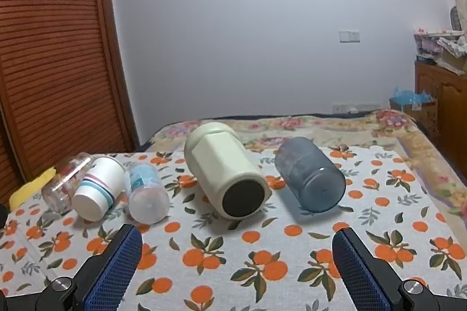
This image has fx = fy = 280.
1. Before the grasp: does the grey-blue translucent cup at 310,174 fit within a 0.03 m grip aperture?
no
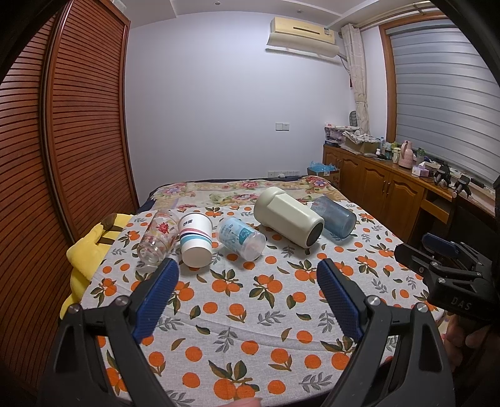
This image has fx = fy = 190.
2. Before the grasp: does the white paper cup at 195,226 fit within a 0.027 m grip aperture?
no
